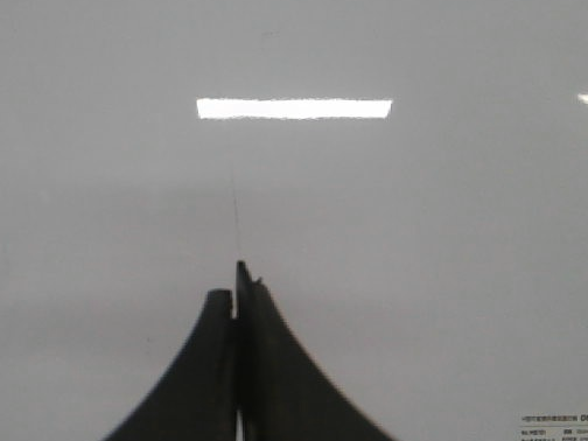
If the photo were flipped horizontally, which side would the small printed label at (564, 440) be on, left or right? left
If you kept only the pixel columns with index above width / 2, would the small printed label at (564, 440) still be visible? yes
